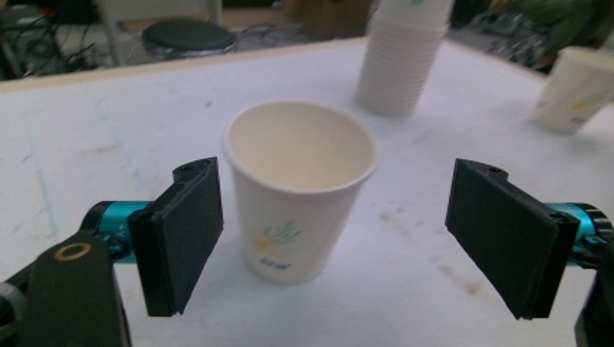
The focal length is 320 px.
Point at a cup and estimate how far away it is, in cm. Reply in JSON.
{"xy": [578, 90], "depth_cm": 33.7}
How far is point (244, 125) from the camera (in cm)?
15.3
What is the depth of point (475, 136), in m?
0.338
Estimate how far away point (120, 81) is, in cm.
32.9
